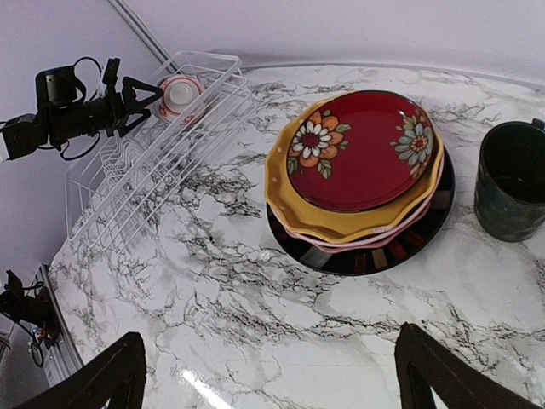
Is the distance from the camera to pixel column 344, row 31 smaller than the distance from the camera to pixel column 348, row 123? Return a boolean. false
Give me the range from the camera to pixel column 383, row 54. 442 millimeters
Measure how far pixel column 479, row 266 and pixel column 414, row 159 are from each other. 125 millimeters
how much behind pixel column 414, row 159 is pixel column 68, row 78 114 millimeters
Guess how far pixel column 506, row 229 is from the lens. 202 millimeters
